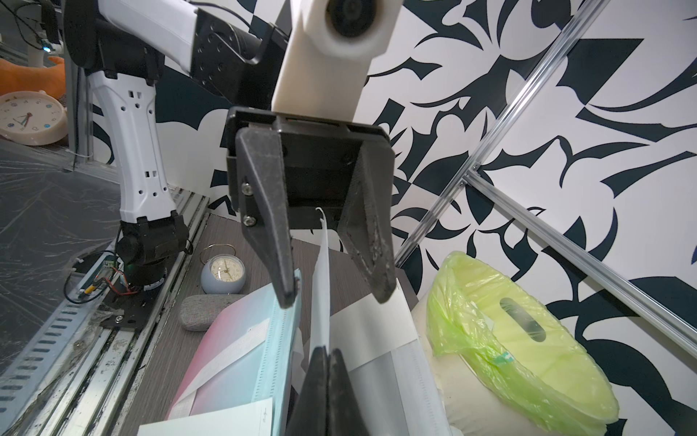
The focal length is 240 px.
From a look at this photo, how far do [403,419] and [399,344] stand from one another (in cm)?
6.9

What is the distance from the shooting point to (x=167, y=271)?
19.03 inches

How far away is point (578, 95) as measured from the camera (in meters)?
0.593

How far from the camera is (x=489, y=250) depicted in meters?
0.701

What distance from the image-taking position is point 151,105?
0.356 meters

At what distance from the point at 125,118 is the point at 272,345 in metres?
0.346

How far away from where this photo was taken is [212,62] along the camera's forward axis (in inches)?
9.38

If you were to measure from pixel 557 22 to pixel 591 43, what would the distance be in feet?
0.303

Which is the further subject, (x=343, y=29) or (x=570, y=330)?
(x=570, y=330)

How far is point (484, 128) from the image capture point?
2.450 ft

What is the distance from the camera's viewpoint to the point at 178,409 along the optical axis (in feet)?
0.844

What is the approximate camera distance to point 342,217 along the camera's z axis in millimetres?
168

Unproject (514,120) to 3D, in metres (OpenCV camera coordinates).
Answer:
(0.527, -0.273, 0.716)

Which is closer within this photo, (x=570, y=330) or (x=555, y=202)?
(x=570, y=330)

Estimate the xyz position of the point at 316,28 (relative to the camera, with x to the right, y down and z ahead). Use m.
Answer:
(-0.009, -0.078, 0.106)

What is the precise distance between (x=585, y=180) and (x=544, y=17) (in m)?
0.395

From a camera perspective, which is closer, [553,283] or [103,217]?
[103,217]
